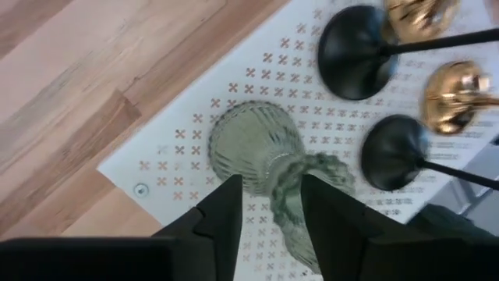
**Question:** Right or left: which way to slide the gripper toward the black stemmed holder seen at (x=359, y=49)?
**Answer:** Right, no doubt.

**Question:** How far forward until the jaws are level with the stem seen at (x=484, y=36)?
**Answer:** Close to 34 millimetres.

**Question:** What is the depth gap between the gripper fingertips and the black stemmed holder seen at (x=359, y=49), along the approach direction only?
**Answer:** About 102 millimetres, forward only.

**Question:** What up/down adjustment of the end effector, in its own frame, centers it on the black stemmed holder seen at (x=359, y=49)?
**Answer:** Nudge it 57 millimetres up.

